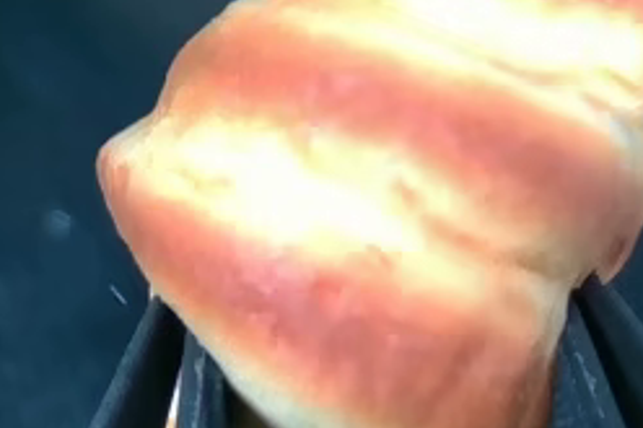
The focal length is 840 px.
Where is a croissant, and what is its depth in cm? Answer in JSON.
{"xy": [413, 250], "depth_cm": 9.0}
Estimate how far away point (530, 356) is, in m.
0.093
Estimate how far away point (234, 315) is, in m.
0.092
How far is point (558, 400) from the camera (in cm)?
9.4
